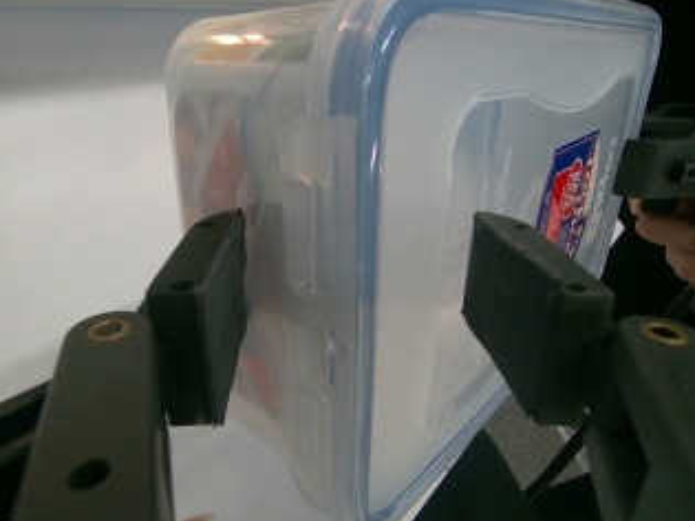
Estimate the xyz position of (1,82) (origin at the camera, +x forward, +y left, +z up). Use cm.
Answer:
(19.1, 14.4, 7.4)

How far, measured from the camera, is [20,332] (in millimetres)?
159

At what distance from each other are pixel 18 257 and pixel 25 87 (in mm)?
80

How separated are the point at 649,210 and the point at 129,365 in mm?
288

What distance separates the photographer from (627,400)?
0.205ft

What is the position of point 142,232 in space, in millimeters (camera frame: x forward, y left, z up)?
(202, 88, 12)

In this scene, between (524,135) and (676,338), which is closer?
(676,338)

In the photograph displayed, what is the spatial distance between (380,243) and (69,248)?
5.63 inches

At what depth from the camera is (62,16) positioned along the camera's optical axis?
0.729 ft

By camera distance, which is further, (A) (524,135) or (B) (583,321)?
(A) (524,135)

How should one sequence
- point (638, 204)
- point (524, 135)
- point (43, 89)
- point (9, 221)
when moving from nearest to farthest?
point (524, 135)
point (9, 221)
point (43, 89)
point (638, 204)

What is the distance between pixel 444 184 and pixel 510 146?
0.042 meters

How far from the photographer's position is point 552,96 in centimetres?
16.1

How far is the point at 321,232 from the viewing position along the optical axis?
3.65 inches

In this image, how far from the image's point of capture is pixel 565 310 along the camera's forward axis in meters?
0.073

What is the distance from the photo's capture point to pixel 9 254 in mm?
167

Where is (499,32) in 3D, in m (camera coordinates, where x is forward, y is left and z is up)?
(0.111, -0.035, 0.053)

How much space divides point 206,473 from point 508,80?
0.166m

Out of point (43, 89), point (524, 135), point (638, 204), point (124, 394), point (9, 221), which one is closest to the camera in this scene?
point (124, 394)

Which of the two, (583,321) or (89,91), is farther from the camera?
(89,91)

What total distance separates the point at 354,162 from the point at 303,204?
0.049 ft

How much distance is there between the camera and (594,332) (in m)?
0.075

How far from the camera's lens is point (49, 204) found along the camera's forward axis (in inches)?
7.21
